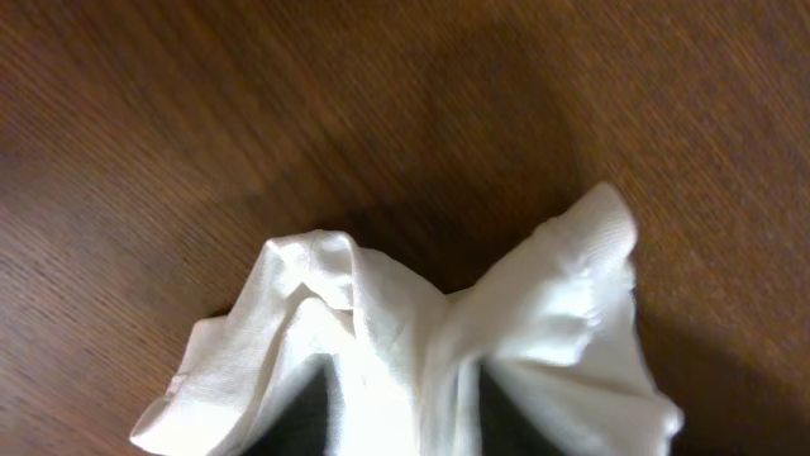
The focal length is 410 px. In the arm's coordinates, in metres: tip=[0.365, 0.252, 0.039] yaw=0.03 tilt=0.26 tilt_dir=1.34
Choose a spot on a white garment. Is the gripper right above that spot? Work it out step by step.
White garment: pixel (333, 302)
Spot straight below the gripper: (399, 350)
Offset right in the image ≈ -0.019 m
Offset up in the image ≈ 0.009 m
Image right, in the arm's axes = (cos(yaw), sin(yaw)) = (cos(0.03), sin(0.03)) = (1.000, 0.030)
Image up, in the arm's axes = (-sin(yaw), cos(yaw)) = (-0.030, 1.000)
Move = offset right · image right + offset up · image up = -0.019 · (1.000, 0.030) + 0.009 · (-0.030, 1.000) = (-0.019, 0.008) m
Goal = tip + move = (0.365, 0.252) + (-0.019, 0.008) = (0.346, 0.260) m
Length of the move = √((-0.019)² + 0.008²) = 0.021 m
Lined up (within 0.02 m)? 0.021 ≥ 0.02, so no
